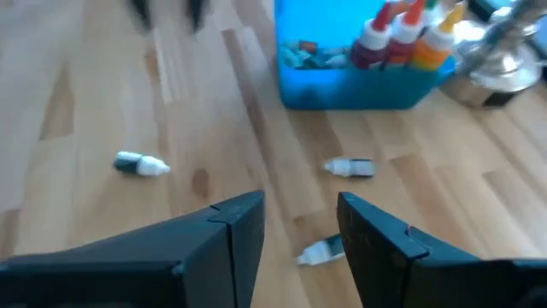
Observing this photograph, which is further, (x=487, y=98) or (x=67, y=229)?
(x=487, y=98)

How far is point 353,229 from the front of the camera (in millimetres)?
89

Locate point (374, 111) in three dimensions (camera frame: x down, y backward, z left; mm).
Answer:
(-52, -335, -115)

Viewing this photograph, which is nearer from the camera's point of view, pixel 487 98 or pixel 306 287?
pixel 306 287

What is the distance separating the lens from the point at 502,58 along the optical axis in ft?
1.078

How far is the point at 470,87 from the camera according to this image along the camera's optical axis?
33.6 cm

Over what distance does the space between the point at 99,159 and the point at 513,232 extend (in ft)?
1.365

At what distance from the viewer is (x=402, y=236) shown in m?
0.069

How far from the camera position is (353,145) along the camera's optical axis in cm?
30.8

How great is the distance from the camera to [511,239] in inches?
10.54

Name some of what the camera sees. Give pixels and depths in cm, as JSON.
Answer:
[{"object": "loose bottle", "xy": [320, 251], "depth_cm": 23.5}]

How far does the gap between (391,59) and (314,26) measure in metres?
0.122

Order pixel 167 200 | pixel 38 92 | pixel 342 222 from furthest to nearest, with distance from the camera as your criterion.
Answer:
pixel 38 92, pixel 167 200, pixel 342 222

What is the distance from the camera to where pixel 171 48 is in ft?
1.189

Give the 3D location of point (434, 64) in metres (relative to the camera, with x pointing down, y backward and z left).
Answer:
(-0.091, -0.281, -0.158)

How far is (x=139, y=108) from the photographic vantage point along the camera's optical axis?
1.021ft

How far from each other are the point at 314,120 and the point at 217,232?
272mm

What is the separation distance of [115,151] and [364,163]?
0.251 meters
